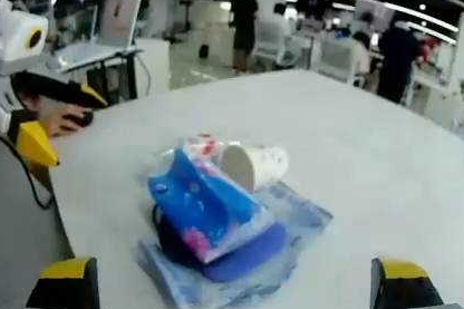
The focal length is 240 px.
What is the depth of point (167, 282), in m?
0.190
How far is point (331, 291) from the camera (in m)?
0.212
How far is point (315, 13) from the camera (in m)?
2.963
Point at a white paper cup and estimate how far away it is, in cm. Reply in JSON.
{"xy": [258, 167], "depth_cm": 30.5}
